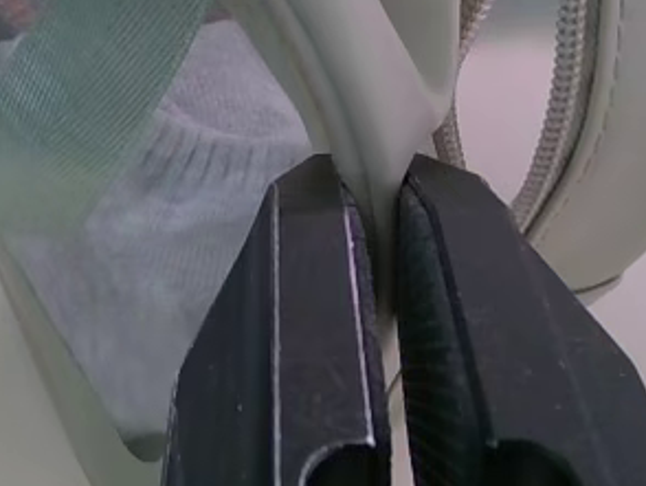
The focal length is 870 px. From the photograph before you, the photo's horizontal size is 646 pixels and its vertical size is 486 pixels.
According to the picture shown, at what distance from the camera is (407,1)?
99mm

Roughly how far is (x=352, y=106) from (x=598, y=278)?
0.055m

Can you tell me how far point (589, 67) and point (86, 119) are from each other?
65 mm

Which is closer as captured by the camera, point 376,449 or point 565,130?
point 376,449

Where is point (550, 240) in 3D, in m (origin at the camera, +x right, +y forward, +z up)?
(0.028, 0.109, 0.000)

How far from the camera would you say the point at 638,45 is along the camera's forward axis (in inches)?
3.98

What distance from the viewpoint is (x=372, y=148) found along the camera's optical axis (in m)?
0.087

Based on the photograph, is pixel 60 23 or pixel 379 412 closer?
pixel 379 412

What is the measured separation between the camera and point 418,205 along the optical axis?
0.081m

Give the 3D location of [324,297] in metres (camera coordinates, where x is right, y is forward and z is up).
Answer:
(0.000, 0.069, -0.004)

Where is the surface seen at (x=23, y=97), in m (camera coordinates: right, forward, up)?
(-0.041, 0.115, 0.020)

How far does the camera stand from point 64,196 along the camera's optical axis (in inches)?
5.10

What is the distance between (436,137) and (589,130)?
0.018 meters

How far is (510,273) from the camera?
0.236 feet

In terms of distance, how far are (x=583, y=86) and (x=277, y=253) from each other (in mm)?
45

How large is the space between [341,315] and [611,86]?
51mm

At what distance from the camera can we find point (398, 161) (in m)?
0.089

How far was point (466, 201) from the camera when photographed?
81 mm

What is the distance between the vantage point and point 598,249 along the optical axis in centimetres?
11.9
